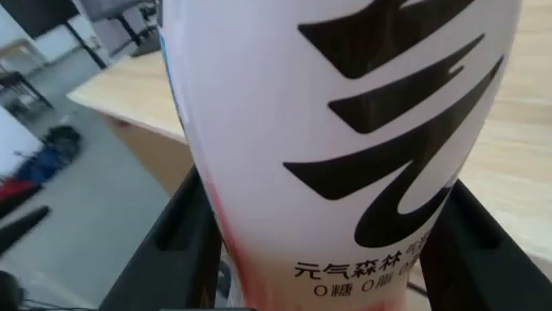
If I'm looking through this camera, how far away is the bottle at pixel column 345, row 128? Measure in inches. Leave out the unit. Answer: 2.2
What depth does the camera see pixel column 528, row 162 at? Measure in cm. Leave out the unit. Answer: 23.0
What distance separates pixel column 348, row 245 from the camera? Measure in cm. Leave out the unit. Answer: 7.1
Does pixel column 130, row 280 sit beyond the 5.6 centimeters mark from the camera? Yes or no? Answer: yes
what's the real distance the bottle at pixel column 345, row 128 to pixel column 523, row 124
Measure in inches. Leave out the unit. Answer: 10.5
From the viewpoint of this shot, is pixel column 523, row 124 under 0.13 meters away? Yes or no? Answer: no
